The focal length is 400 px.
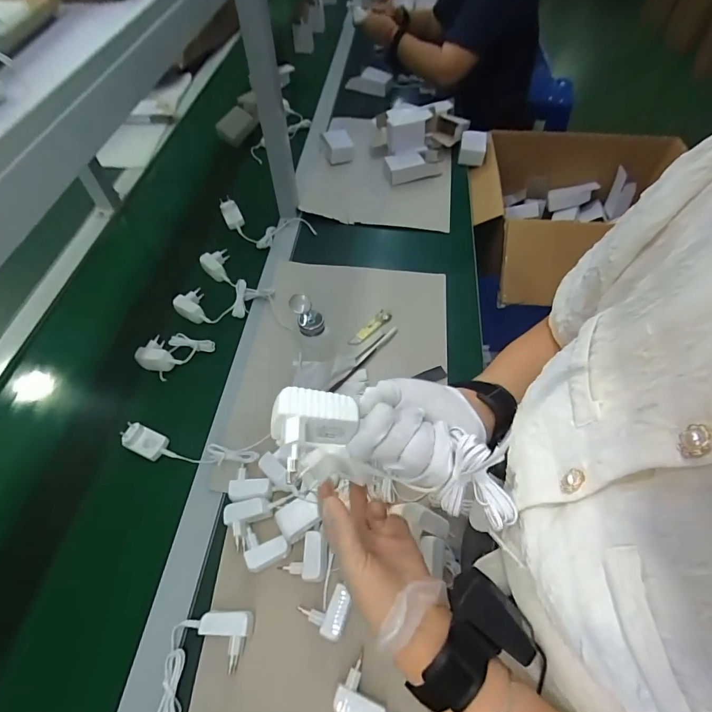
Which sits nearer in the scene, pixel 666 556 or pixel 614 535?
pixel 666 556

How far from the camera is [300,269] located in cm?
85.3

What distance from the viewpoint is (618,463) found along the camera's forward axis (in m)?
0.227

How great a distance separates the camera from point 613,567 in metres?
0.212

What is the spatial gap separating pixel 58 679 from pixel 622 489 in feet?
2.104

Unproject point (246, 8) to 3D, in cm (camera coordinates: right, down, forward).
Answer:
(-18.8, -59.3, 69.9)

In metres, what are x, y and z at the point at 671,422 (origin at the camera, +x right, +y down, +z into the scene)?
(0.162, 0.034, 0.205)

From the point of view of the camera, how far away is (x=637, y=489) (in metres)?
0.217

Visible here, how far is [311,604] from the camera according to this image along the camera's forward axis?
1.709ft

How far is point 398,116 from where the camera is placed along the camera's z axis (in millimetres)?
1068

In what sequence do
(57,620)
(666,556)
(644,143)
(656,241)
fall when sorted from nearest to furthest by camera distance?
(666,556), (656,241), (57,620), (644,143)

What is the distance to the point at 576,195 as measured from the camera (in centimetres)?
127.0

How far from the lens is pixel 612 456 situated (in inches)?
9.14

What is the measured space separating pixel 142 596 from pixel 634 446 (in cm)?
60.8

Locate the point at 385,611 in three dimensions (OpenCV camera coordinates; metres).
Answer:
(0.023, 0.197, 0.311)

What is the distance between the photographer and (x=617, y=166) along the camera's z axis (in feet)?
4.033

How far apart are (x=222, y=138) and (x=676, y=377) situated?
126.2cm

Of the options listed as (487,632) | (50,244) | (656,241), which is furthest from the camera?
(50,244)

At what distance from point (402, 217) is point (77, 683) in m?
1.105

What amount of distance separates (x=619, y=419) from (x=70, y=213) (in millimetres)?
1131

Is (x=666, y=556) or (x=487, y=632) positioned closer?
(x=666, y=556)

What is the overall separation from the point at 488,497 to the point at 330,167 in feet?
3.292

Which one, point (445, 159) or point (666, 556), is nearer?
point (666, 556)
